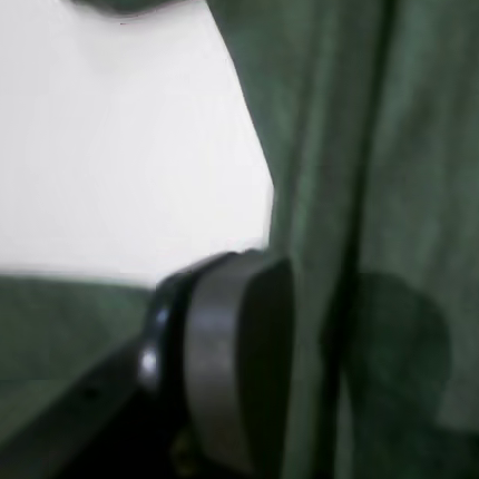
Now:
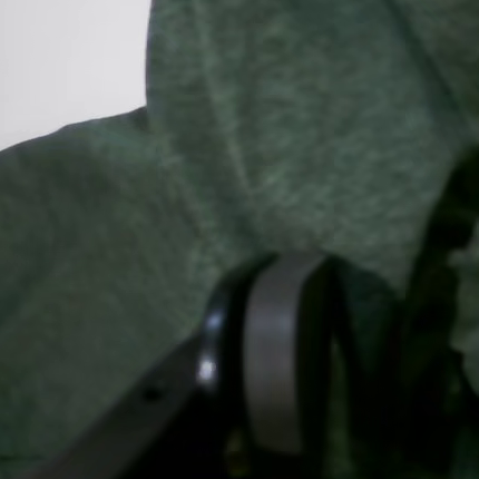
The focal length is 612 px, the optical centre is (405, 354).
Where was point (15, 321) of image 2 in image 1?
out of view
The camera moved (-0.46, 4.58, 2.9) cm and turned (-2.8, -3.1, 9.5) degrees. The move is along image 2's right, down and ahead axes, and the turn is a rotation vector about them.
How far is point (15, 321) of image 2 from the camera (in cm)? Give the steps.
Same point in image 1: out of view, so can't triangulate
Depth by eye ≈ 19.7 cm
